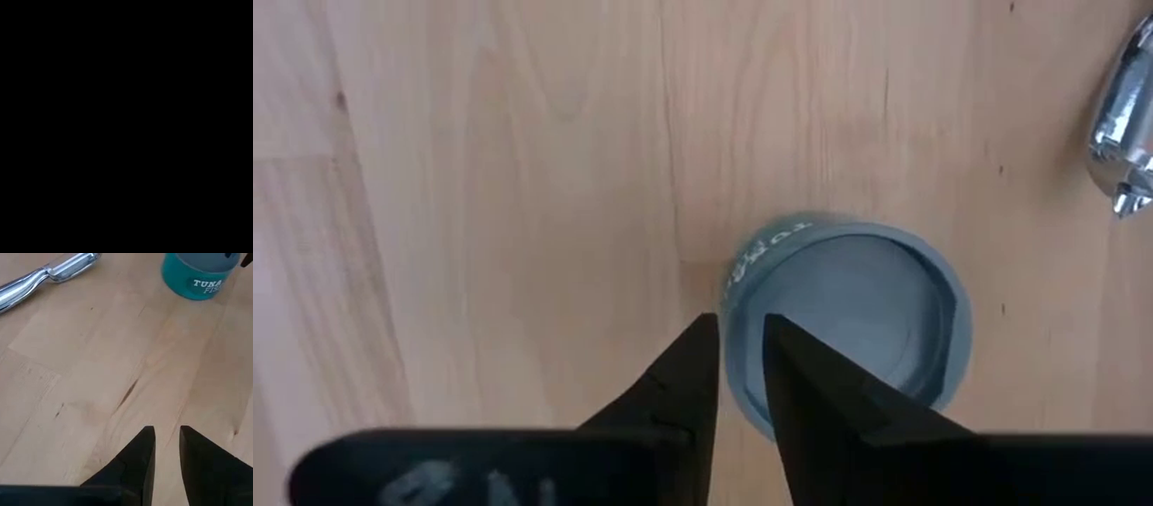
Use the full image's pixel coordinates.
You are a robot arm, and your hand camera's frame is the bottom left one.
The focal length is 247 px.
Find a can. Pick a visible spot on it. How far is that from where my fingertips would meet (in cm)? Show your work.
Where the fingertips would meet: pixel (165, 434), depth ≈ 11.0 cm
Can: pixel (197, 275), depth ≈ 20.7 cm
Forward = object depth − fingertip depth = 20.7 − 11.0 = 9.7 cm
Right of the fingertips ≈ 3.6 cm
Down from the fingertips ≈ -11.8 cm
Straight-line distance = √(forward² + right² + down²) = √(9.7² + 3.6² + (-11.8)²) = 15.7 cm
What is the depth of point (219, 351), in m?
0.216
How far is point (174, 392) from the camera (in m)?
0.194
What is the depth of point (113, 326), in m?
0.206
